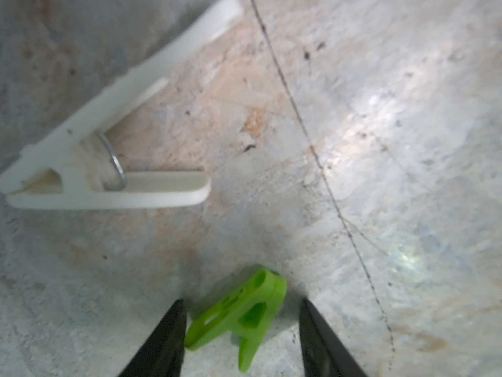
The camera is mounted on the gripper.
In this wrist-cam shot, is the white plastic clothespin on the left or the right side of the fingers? That's left.
